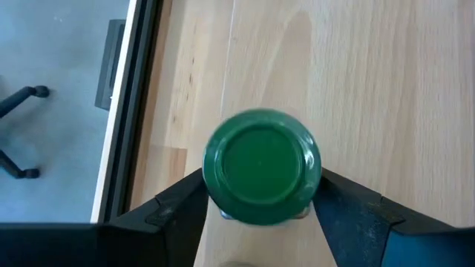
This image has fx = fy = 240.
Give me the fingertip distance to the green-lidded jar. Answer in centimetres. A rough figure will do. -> approx. 3 centimeters
